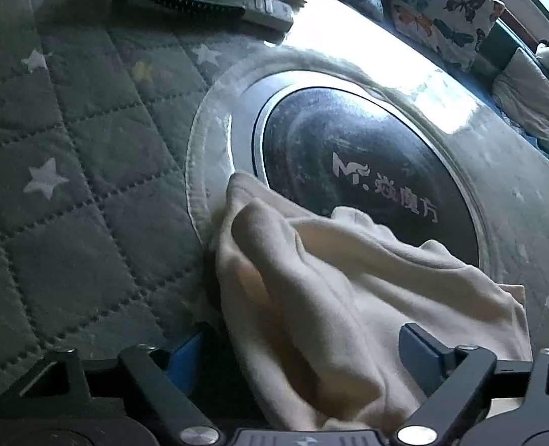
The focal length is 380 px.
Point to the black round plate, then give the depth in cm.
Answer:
(357, 166), 29.1 cm

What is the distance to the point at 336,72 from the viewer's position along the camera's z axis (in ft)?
1.16

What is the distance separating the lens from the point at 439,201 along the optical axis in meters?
0.33

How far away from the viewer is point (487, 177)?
409mm

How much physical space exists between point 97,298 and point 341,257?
4.73 inches

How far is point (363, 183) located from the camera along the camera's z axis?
0.28m

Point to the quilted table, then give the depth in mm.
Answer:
[5,126], 166 mm

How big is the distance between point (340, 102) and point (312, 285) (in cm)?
23.3

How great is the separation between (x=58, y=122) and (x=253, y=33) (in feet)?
0.68

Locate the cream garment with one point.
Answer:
(357, 307)

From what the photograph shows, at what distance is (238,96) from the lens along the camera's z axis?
10.41 inches

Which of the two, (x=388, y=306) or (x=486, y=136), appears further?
(x=486, y=136)

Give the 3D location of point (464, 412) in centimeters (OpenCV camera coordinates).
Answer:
(3.8, 3.8, 6.1)

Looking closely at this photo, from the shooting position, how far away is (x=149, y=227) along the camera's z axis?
0.595 feet

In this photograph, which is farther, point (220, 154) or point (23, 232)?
point (220, 154)

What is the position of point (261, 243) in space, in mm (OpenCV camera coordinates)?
(-5, 9, 155)

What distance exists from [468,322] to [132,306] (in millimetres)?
205

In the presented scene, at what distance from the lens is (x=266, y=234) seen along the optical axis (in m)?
0.16

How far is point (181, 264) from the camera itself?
0.590 feet

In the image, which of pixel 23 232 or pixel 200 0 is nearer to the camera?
pixel 23 232
